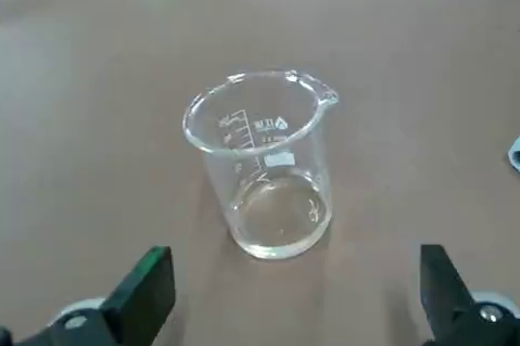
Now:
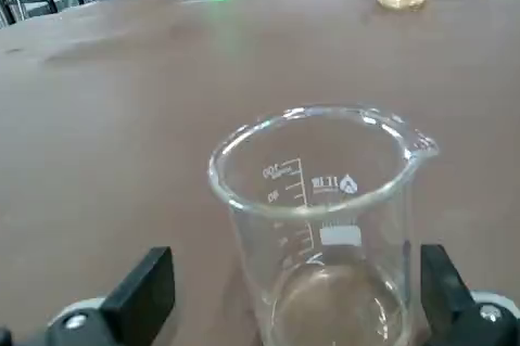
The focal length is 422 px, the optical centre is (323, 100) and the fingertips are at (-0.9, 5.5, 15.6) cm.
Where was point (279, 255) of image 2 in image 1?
[237, 178]
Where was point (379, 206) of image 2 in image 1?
[303, 138]
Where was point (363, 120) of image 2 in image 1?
[286, 79]
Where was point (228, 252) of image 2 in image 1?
[197, 178]
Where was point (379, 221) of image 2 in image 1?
[305, 147]
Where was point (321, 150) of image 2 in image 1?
[259, 101]
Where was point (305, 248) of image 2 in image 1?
[255, 171]
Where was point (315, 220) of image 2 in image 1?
[261, 154]
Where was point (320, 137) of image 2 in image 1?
[257, 93]
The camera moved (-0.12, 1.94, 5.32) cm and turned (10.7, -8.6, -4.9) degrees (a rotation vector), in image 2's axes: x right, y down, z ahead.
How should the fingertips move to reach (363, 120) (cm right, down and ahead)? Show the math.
Same point in image 1: (286, 79)
Lens distortion: small
With the camera's turn undone = (286, 79) rotated by (-10.7, 8.6, 4.9) degrees = (348, 158)
Shift in y = 158 − 120 = 38 px
Pixels from centre = 158 − 100 = 58 px
Depth = (focal length × move down − pixels from centre × move ahead) ÷ shift = (422 × 1.94 − 58 × 5.32) ÷ 38 = (818.68 − 308.56) ÷ 38 = 510.12 ÷ 38 = 13.4 cm
Right of the camera = (x − centre x) × depth ÷ focal length = (363 − 323) × 13.4 ÷ 422 = 1.3 cm
Down from the camera = (y − centre y) × depth ÷ focal length = (120 − 100) × 13.4 ÷ 422 = 0.6 cm
Offset = (right, down, depth) − fingertips = (1.3, 0.6, 13.4) − (-0.9, 5.5, 15.6) = (2.2, -4.9, -2.2) cm
Is that point where the fingertips would close? no
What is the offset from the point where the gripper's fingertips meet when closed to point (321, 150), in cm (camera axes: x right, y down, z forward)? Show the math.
Same point in image 1: (259, 101)
Lens distortion: small
With the camera's turn undone = (259, 101) rotated by (-10.7, 8.6, 4.9) degrees = (319, 178)
Shift in y = 178 − 150 = 28 px
Pixels from centre = 178 − 100 = 78 px
Depth = (focal length × move down − pixels from centre × move ahead) ÷ shift = (422 × 1.94 − 78 × 5.32) ÷ 28 = (818.68 − 414.96) ÷ 28 = 403.72 ÷ 28 = 14.4 cm
Right of the camera = (x − centre x) × depth ÷ focal length = (321 − 323) × 14.4 ÷ 422 = -0.1 cm
Down from the camera = (y − centre y) × depth ÷ focal length = (150 − 100) × 14.4 ÷ 422 = 1.7 cm
Offset = (right, down, depth) − fingertips = (-0.1, 1.7, 14.4) − (-0.9, 5.5, 15.6) = (0.8, -3.8, -1.2) cm
Is that point where the fingertips would close? no
